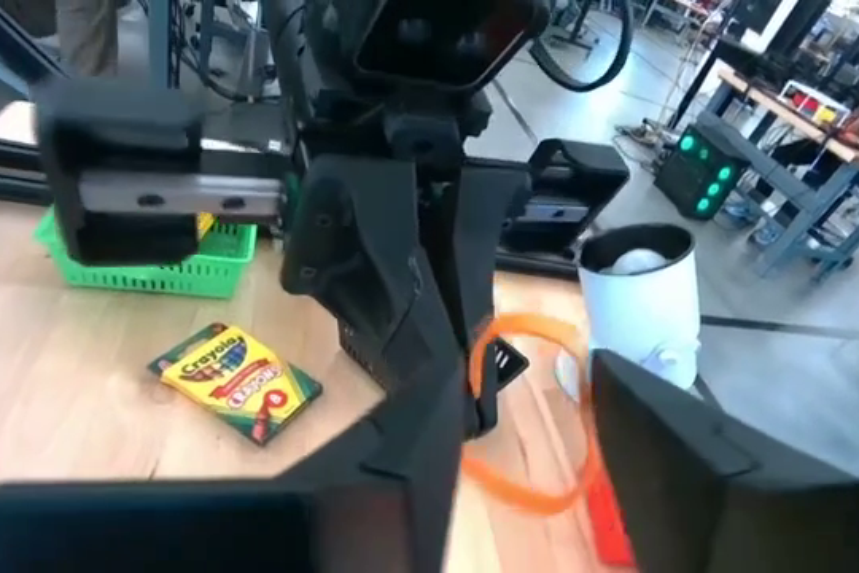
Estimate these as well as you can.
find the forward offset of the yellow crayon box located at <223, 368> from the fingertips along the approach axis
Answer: 26.4 centimeters.
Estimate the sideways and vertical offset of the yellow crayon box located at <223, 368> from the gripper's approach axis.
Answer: Left: 22.0 centimeters, down: 15.2 centimeters.
